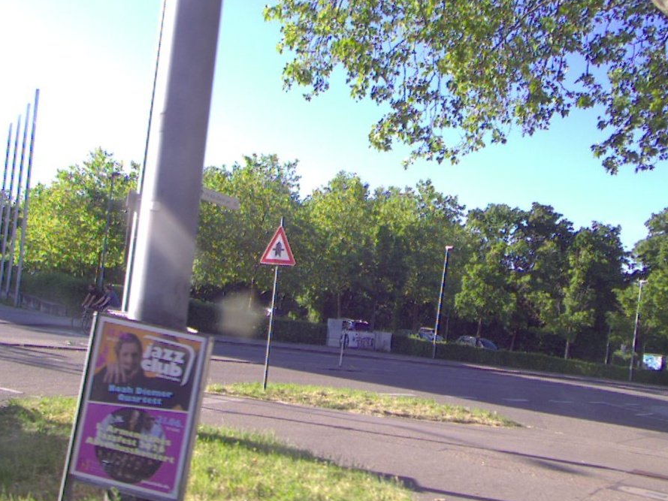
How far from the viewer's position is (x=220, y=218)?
166 ft

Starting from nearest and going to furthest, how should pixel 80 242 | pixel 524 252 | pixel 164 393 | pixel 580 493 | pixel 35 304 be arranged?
pixel 164 393, pixel 580 493, pixel 35 304, pixel 80 242, pixel 524 252

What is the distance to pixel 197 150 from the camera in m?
4.04

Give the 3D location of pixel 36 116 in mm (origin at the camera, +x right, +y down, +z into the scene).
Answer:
(-14157, -6069, 35904)

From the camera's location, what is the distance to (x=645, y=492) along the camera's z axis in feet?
26.7

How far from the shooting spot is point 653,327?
5397 cm

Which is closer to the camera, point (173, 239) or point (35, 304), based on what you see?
point (173, 239)

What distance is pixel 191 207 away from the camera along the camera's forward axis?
402cm

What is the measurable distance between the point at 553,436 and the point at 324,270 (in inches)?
1594

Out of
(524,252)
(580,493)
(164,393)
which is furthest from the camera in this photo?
(524,252)

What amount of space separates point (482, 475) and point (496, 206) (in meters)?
72.3

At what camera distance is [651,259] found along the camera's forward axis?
70.2m

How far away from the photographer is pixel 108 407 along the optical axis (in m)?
3.90

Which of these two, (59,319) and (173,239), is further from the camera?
(59,319)

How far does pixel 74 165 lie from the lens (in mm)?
66962

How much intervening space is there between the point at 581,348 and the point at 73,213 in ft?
158

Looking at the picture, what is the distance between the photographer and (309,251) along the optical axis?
5592 cm

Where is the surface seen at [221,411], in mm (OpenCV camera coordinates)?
(-1767, 2428, 11405)

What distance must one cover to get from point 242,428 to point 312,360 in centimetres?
1978

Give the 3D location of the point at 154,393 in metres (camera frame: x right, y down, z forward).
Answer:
(-0.94, 0.72, 3.84)

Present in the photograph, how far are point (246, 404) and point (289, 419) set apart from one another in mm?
1796

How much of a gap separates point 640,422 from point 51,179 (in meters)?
57.9

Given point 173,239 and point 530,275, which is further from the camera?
point 530,275
